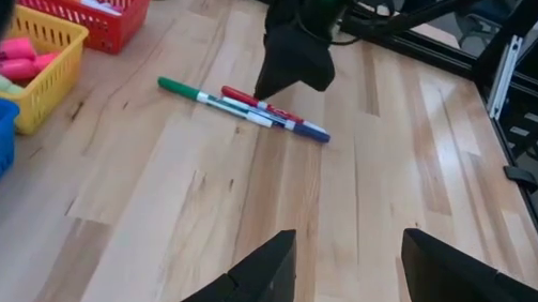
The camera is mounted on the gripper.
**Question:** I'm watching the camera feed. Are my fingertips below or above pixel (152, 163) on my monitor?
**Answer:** The fingertips appear below pixel (152, 163) in the photo.

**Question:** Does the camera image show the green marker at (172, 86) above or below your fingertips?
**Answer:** The green marker at (172, 86) appears above the fingertips in the camera image.

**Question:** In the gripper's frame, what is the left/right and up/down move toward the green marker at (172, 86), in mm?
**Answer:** Move 180 mm left and 29 mm up.

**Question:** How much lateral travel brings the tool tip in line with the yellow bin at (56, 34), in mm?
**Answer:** Maybe 265 mm left.

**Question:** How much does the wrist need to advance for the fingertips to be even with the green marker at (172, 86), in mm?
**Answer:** Around 311 mm to go.

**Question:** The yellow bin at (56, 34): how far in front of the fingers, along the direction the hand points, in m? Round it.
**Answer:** Estimated 0.26 m.

